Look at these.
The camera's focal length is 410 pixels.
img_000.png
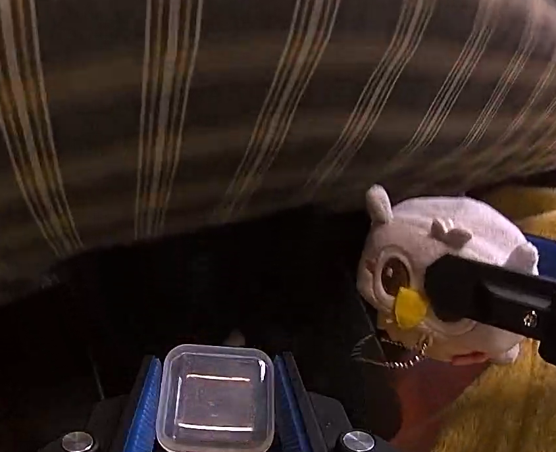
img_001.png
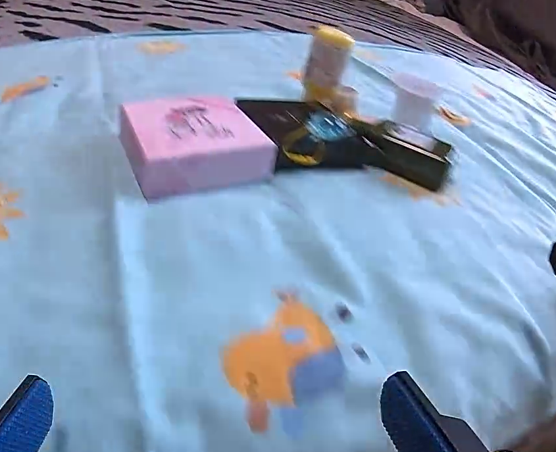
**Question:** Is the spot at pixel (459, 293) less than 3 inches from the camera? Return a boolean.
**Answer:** false

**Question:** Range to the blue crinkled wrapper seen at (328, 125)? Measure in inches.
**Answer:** 9.9 inches

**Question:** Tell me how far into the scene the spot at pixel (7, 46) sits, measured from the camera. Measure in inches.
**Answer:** 17.4 inches

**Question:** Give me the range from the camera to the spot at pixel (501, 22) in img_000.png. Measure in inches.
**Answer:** 5.0 inches

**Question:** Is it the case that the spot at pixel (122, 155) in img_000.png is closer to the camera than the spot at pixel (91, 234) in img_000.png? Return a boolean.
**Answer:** true

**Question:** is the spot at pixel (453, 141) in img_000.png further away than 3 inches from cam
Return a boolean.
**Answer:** true

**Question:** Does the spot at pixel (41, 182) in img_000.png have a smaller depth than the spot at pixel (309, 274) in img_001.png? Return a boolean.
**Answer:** true

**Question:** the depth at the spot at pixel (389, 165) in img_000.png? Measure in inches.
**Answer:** 7.3 inches

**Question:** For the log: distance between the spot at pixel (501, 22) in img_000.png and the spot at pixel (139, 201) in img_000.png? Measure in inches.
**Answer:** 6.1 inches

